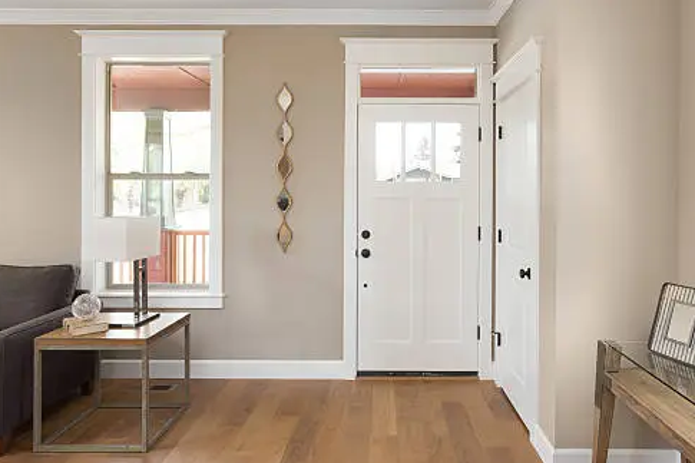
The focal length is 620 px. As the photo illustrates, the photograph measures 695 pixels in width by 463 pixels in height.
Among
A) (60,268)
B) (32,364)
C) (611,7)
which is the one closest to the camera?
(611,7)

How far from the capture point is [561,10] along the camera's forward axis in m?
2.87

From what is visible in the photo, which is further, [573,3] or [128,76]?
[128,76]

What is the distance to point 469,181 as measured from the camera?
4.43 meters

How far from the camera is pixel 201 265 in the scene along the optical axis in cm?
467

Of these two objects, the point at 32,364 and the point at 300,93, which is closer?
the point at 32,364

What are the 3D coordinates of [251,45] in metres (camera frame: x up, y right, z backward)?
(1.33, -0.68, -4.45)

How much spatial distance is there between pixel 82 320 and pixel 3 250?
1.48 m

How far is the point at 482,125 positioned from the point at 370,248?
3.90ft

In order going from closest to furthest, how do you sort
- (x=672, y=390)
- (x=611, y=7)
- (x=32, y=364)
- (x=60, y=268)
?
1. (x=672, y=390)
2. (x=611, y=7)
3. (x=32, y=364)
4. (x=60, y=268)

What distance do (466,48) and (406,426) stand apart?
102 inches

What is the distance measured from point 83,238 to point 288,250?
1434 millimetres

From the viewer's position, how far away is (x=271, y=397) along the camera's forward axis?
4.11 meters

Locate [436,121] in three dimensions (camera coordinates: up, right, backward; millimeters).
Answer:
(793, 639, -4439)

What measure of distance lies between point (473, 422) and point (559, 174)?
1.59m

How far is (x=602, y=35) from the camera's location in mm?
2853

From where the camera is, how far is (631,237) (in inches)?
113

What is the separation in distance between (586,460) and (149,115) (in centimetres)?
368

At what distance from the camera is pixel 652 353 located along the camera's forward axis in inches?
95.0

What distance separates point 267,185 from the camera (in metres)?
4.47

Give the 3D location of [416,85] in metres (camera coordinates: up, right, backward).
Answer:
(1.06, 0.50, -4.49)

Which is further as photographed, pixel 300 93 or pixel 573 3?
pixel 300 93

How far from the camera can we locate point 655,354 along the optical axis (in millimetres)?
2394
